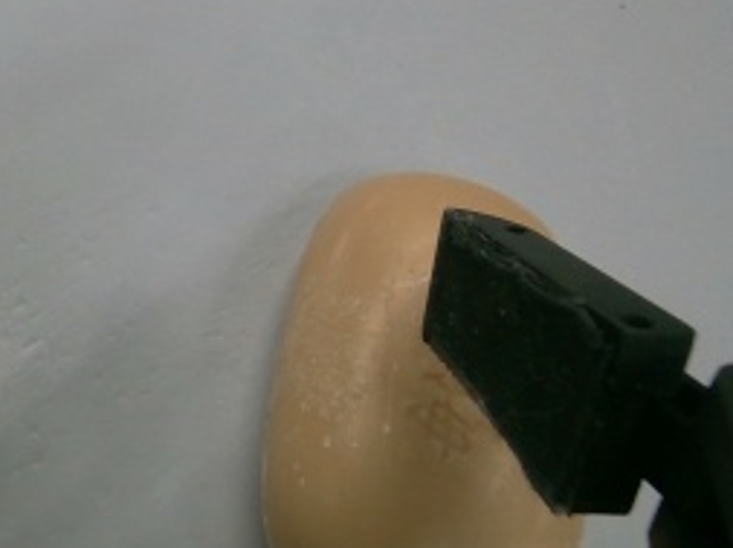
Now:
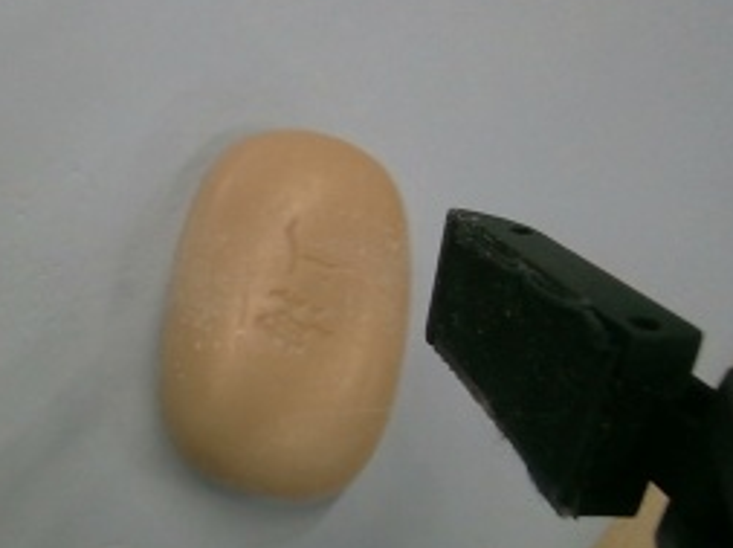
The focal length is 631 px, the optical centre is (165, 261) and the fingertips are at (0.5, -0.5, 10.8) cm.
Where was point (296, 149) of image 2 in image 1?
[422, 193]
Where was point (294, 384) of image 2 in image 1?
[450, 499]
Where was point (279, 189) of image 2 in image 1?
[403, 238]
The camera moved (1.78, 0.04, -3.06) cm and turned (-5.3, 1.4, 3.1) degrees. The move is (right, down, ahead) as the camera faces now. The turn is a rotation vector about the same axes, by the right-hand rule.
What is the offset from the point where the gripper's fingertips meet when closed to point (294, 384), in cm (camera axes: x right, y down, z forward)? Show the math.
In image 1: (450, 499)
Lens distortion: small
Without the rotation = (450, 499) rotated by (5.3, -1.4, -3.1) degrees = (434, 418)
Disparity in x = 434 − 294 = 140 px
Pixels from centre = 434 − 165 = 269 px
Depth = (focal length × move right − pixels from centre × move ahead) ÷ disparity = (631 × 1.78 − 269 × (-3.06)) ÷ 140 = (1123.18 − (-823.14)) ÷ 140 = 1946.32 ÷ 140 = 13.9 cm
Right of the camera = (x − centre x) × depth ÷ focal length = (294 − 165) × 13.9 ÷ 631 = 2.8 cm
Down from the camera = (y − centre y) × depth ÷ focal length = (384 − 261) × 13.9 ÷ 631 = 2.7 cm
Offset = (right, down, depth) − fingertips = (2.8, 2.7, 13.9) − (0.5, -0.5, 10.8) = (2.3, 3.2, 3.1) cm
Would closing now pinch that exact spot? no
